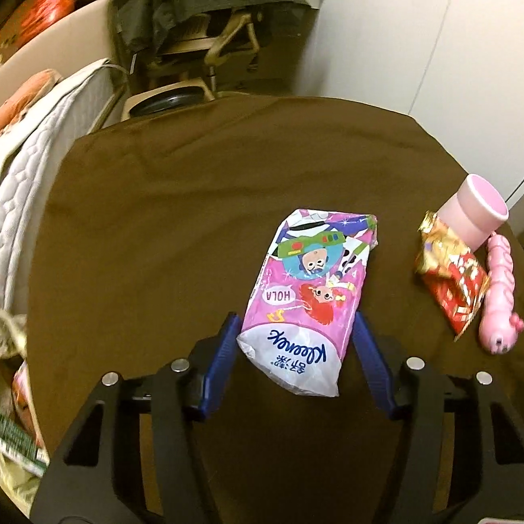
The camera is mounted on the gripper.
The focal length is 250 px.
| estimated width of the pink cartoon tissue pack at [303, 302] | 5.5 cm. |
